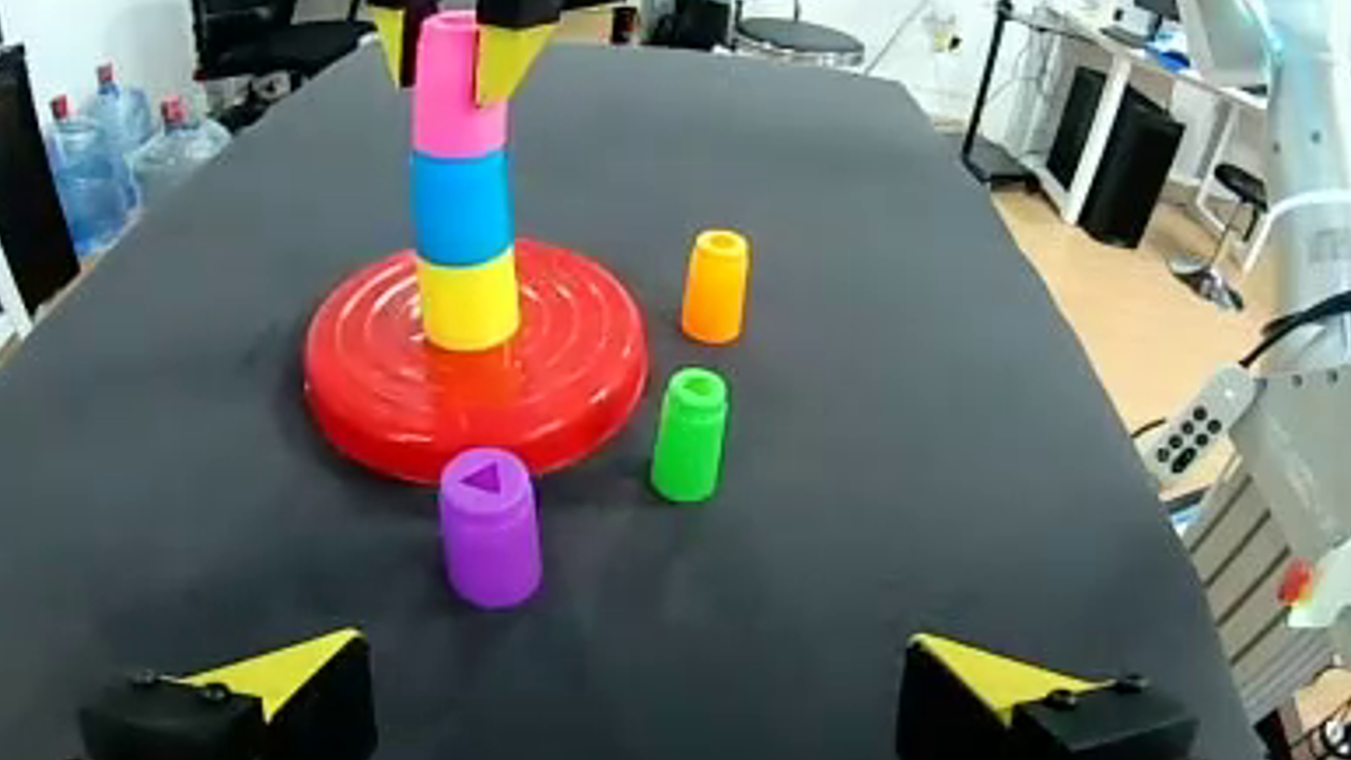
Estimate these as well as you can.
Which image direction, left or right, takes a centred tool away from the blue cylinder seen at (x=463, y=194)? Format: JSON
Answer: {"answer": "right"}
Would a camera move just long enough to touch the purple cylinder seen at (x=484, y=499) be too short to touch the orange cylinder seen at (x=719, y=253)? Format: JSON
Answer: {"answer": "yes"}
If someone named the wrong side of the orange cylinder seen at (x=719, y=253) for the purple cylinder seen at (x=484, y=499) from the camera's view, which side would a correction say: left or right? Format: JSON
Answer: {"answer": "left"}
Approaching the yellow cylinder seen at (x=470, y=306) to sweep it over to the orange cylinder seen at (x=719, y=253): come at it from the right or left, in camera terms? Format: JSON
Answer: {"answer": "left"}
